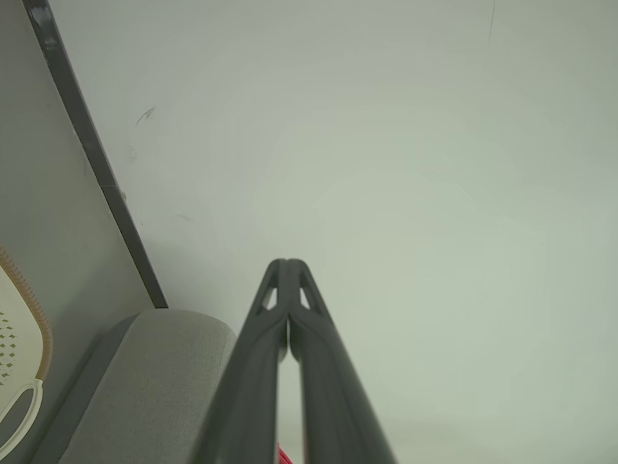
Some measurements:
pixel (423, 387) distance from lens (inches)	48
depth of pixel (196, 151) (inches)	29
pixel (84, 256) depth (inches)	29
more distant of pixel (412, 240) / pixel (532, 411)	pixel (532, 411)
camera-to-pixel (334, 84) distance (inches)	26
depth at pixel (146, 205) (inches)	32
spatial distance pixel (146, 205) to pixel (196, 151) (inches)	8
